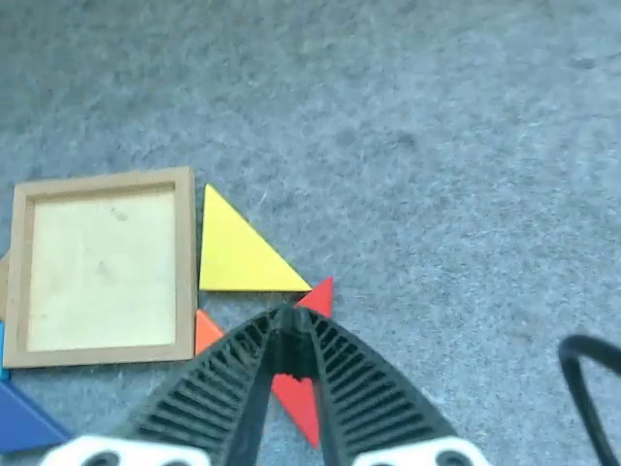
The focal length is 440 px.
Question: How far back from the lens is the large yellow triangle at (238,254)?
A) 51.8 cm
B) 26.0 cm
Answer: B

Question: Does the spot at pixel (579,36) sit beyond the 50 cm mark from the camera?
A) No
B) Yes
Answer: A

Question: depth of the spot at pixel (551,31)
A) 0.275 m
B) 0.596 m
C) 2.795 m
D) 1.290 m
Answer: A

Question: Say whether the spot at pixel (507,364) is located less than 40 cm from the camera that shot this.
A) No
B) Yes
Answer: B

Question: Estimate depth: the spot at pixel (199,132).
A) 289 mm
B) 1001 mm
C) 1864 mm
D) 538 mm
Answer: A

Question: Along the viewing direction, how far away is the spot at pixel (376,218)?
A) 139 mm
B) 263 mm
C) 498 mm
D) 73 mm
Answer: B

